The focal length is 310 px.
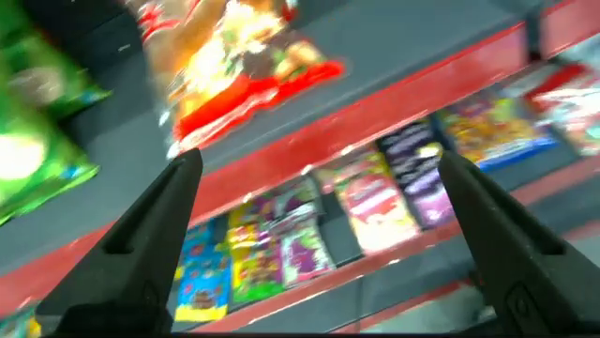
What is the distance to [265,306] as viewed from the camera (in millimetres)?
623

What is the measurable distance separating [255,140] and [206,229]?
0.492 m

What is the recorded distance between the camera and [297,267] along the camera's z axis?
61.0 cm

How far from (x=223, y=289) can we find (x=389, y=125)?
1.670 feet

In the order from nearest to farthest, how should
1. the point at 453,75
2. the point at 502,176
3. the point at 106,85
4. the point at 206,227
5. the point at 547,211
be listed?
the point at 453,75 < the point at 106,85 < the point at 502,176 < the point at 206,227 < the point at 547,211

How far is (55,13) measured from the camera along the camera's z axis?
0.401 m

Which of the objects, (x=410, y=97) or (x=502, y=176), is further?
(x=502, y=176)

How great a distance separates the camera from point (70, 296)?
6.6cm

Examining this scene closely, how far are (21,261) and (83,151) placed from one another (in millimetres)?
132

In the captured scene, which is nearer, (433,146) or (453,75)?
(453,75)

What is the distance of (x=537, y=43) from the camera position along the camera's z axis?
26.0 centimetres

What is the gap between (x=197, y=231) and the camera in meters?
0.709

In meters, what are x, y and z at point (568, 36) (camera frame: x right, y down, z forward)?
(0.224, -0.118, 0.257)

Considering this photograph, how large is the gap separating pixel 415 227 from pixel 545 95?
0.367 m

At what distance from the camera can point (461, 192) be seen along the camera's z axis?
0.113m

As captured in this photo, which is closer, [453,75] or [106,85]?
[453,75]

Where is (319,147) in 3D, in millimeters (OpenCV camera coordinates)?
(17, -26, 277)

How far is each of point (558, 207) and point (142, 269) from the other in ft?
3.566

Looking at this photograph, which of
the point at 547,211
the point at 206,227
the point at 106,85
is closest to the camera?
the point at 106,85

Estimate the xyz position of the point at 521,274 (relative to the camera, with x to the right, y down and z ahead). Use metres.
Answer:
(0.059, 0.026, 0.082)

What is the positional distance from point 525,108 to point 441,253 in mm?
470

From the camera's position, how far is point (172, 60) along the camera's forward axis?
0.290 m

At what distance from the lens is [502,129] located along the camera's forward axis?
60.2 centimetres
